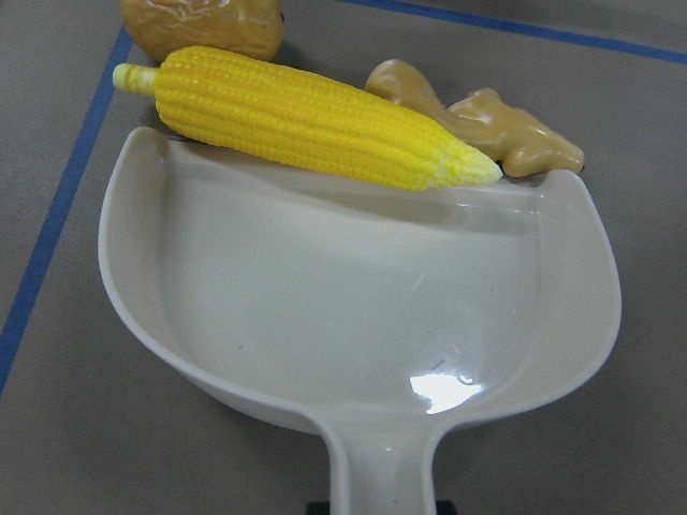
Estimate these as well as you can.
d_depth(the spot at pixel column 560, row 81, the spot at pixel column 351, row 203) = 66 mm
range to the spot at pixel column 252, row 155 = 268 mm
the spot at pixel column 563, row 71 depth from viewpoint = 336 mm
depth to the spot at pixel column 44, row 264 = 251 mm
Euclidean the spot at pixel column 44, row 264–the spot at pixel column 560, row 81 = 330 mm
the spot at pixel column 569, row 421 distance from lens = 250 mm
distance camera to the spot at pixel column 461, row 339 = 246 mm
